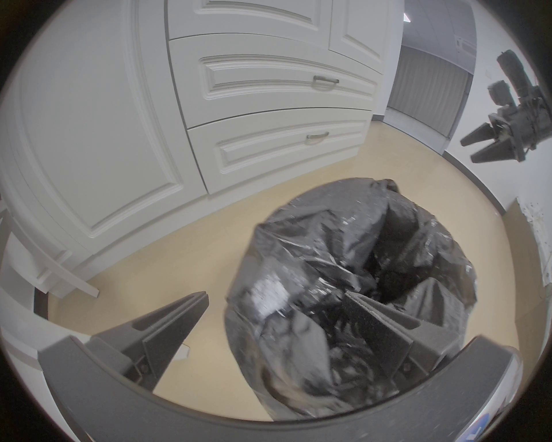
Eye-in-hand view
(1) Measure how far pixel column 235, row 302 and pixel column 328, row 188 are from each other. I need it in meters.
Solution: roughly 0.138 m
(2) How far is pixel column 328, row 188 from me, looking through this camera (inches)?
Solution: roughly 6.1 in
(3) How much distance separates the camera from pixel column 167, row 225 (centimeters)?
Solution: roughly 37.6 cm
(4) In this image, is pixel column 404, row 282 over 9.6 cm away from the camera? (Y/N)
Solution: Y
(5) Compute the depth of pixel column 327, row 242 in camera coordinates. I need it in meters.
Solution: roughly 0.118 m
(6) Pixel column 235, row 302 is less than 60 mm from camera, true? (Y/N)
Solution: N
